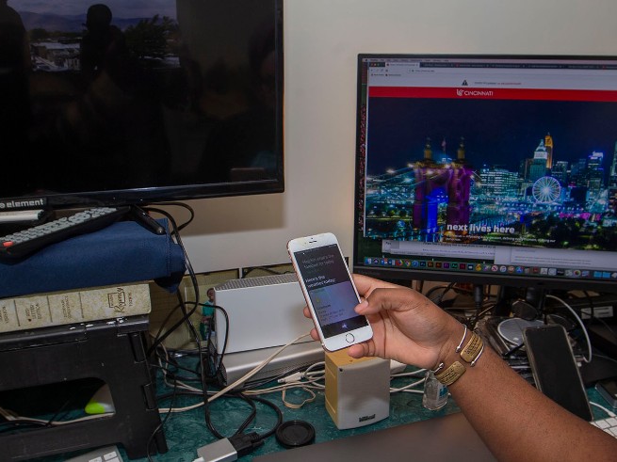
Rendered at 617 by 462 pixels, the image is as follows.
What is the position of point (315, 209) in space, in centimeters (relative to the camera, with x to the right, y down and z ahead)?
(1, -5, 111)

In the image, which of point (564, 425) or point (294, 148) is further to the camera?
point (294, 148)

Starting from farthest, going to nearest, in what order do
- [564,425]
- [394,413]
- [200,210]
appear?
[200,210], [394,413], [564,425]

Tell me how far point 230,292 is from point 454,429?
0.42 m

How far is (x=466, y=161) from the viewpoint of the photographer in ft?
3.01

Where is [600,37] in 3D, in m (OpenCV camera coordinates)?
(0.61, -0.41, 1.09)

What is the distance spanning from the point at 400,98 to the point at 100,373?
0.65m

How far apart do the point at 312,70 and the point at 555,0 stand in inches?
20.3

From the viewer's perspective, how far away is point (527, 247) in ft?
3.11

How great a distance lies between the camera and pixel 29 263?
68 centimetres

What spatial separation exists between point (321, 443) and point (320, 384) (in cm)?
15

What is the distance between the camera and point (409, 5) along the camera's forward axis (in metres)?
1.02

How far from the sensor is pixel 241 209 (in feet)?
3.49

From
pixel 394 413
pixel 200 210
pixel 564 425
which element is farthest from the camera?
pixel 200 210

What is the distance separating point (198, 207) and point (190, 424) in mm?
414

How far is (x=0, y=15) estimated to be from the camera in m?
0.74

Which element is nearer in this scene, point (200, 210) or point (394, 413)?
point (394, 413)

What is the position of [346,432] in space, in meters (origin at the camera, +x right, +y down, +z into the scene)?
(0.06, 0.31, 0.81)

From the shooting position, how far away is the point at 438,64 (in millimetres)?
886

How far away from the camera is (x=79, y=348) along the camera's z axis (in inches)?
28.4

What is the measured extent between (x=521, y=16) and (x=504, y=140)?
0.33 metres

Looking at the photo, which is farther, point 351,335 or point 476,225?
point 476,225

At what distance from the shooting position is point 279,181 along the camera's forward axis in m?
0.93
